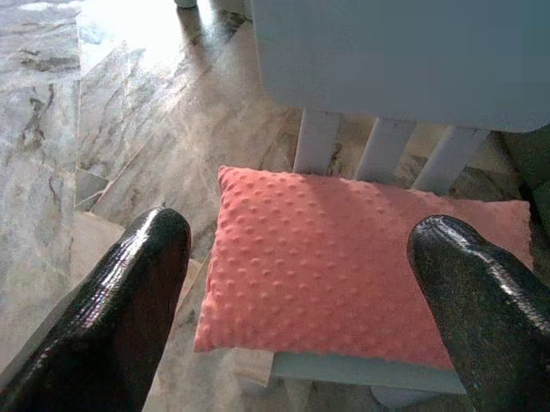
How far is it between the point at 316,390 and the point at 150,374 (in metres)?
0.639

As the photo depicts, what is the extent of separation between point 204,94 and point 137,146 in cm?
22.8

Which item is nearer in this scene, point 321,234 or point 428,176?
point 321,234

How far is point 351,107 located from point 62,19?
104.7 centimetres

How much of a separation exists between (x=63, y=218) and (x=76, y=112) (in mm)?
296

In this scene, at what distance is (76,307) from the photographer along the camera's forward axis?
0.199 ft

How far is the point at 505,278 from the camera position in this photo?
0.217 ft

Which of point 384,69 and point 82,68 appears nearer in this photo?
point 384,69

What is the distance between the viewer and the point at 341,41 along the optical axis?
0.317 m

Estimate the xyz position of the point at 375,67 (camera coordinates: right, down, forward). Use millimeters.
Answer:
(99, -137, 335)

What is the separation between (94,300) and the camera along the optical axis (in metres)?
0.062

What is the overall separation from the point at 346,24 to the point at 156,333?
1.014 feet

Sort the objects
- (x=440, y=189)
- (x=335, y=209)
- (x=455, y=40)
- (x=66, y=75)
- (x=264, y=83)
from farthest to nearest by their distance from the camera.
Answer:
(x=66, y=75)
(x=440, y=189)
(x=335, y=209)
(x=264, y=83)
(x=455, y=40)

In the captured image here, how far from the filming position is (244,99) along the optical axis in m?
0.933

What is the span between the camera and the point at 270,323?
0.373 metres

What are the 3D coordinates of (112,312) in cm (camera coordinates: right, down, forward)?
(-2.9, 1.8, 6.1)

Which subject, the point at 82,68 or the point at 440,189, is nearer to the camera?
the point at 440,189

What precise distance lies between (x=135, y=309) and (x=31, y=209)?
2.823ft

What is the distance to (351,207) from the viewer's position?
1.357 ft

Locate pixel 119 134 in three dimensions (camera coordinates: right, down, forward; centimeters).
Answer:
(-38.6, -18.3, 85.9)

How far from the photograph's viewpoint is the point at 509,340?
0.061m

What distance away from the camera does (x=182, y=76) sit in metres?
0.950

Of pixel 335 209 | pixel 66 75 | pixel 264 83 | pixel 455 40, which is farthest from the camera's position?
pixel 66 75
